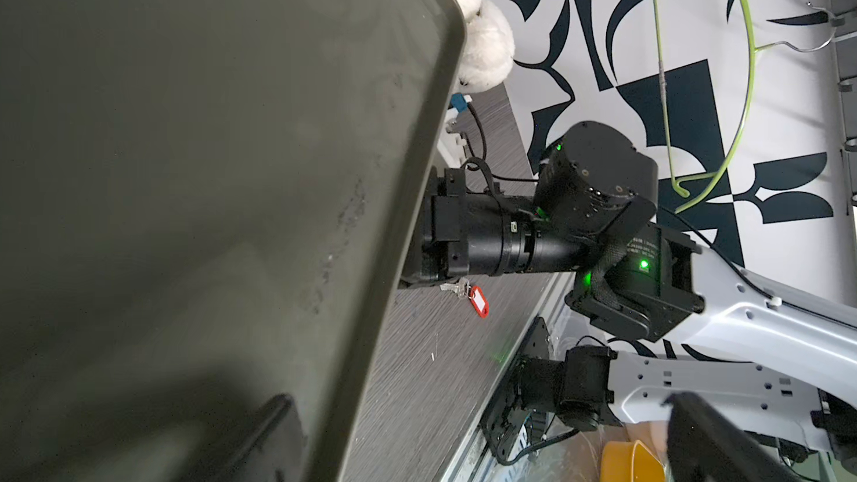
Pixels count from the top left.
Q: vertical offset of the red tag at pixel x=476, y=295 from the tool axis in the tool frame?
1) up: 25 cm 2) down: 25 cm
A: 2) down: 25 cm
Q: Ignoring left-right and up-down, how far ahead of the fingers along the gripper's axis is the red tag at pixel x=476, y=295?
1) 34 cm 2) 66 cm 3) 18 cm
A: 1) 34 cm
